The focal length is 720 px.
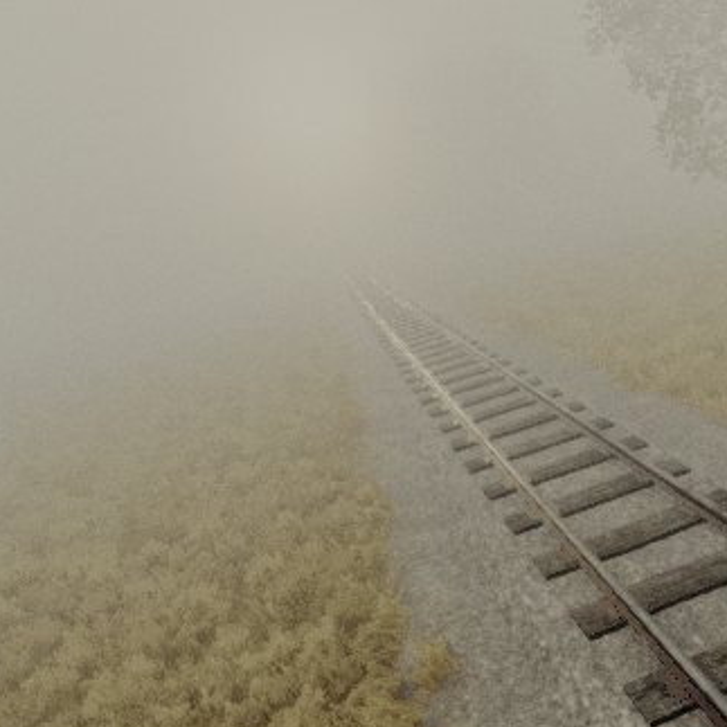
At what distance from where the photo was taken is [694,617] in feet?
20.7

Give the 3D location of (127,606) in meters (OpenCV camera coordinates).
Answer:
(-3.29, 3.48, 11.46)

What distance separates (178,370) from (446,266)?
21925mm

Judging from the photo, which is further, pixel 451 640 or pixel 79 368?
pixel 79 368

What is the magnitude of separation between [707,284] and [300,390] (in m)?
13.3

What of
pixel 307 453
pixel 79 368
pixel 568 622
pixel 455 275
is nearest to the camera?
pixel 568 622

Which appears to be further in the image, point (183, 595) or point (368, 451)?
point (368, 451)

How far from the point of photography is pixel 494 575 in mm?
8408

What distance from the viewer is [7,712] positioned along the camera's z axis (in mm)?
9700

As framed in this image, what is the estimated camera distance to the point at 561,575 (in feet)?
25.4

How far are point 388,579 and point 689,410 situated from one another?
19.3 feet

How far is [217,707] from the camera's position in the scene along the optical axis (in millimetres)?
8585

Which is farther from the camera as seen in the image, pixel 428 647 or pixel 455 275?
pixel 455 275

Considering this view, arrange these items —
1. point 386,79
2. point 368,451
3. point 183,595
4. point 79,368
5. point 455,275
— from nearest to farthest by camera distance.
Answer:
point 183,595 → point 368,451 → point 455,275 → point 79,368 → point 386,79

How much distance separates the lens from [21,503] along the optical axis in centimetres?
1986

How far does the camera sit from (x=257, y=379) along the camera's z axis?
2778 centimetres

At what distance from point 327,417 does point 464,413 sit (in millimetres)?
5319
